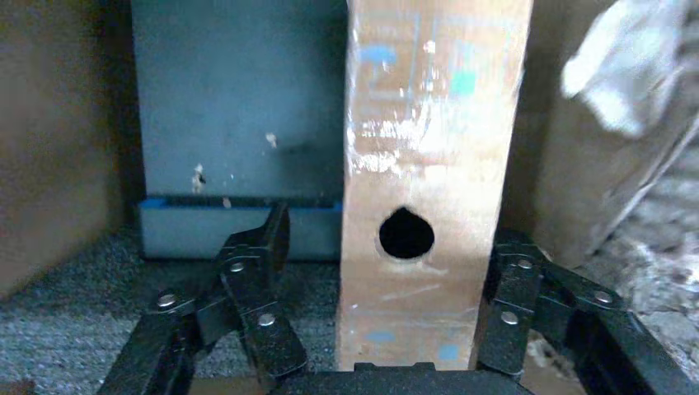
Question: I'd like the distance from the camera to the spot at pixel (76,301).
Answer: The spot at pixel (76,301) appears at a camera distance of 19.2 centimeters.

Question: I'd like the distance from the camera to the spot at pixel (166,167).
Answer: The spot at pixel (166,167) appears at a camera distance of 22.8 centimeters.

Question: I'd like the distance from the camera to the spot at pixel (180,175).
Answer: The spot at pixel (180,175) appears at a camera distance of 23.0 centimeters.

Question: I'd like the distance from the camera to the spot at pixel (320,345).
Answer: The spot at pixel (320,345) appears at a camera distance of 19.0 centimeters.

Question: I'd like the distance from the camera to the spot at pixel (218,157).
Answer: The spot at pixel (218,157) appears at a camera distance of 22.9 centimeters.

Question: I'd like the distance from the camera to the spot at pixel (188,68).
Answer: The spot at pixel (188,68) appears at a camera distance of 21.4 centimeters.

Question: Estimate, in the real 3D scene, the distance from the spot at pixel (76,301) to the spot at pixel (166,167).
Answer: Straight-line distance, the spot at pixel (76,301) to the spot at pixel (166,167): 8.9 centimeters.

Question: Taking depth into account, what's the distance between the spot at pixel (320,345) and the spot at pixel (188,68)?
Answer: The distance separating the spot at pixel (320,345) and the spot at pixel (188,68) is roughly 17.7 centimeters.

